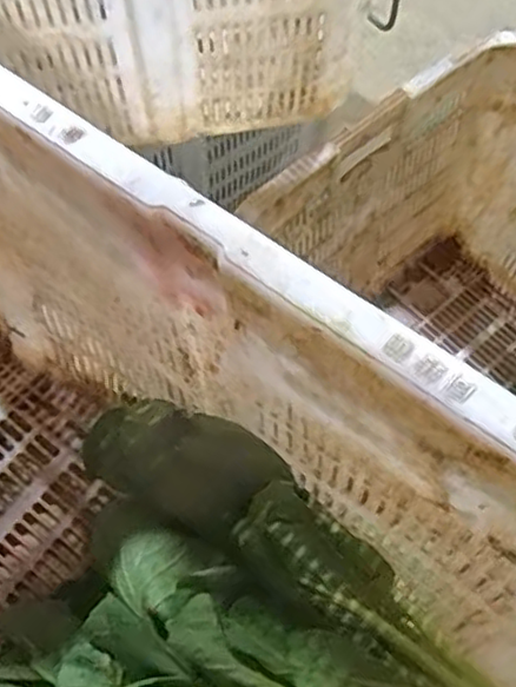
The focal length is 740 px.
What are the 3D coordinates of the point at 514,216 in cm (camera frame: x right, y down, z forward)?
(36.8, -18.2, 107.5)

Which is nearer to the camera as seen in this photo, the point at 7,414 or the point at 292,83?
the point at 7,414

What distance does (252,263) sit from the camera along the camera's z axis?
313 mm

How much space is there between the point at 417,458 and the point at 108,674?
277 mm

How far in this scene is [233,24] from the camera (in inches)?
26.54

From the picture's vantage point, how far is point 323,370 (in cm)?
32.3

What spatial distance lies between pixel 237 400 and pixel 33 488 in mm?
256

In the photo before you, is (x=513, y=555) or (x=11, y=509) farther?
(x=11, y=509)

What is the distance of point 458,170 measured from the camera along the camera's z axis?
3.549 feet

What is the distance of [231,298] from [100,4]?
0.412 metres

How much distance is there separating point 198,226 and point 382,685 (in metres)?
0.312

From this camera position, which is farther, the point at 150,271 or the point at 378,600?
the point at 378,600

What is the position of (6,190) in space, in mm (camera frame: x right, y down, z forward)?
(-156, -95, 455)

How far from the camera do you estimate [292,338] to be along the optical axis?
1.045ft

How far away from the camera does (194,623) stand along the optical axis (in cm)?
44.0

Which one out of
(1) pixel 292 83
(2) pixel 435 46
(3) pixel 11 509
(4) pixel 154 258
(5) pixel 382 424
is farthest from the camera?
(2) pixel 435 46

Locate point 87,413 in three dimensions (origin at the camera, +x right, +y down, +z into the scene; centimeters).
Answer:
(-15.4, 6.3, 66.1)

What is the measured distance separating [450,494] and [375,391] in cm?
7.0

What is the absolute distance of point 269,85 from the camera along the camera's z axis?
75.7 cm

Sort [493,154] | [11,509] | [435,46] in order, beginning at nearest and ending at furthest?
[11,509] < [493,154] < [435,46]

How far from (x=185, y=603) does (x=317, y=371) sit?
0.202m

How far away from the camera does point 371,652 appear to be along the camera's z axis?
464 mm

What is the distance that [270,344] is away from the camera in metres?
0.345
